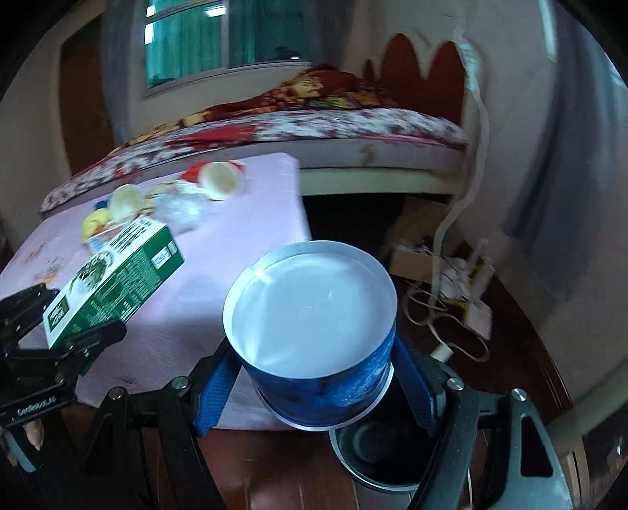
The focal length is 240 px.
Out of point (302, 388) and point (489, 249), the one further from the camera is point (489, 249).
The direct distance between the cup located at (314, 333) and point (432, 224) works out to 1.029 meters.
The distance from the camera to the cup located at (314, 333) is 0.083 meters.
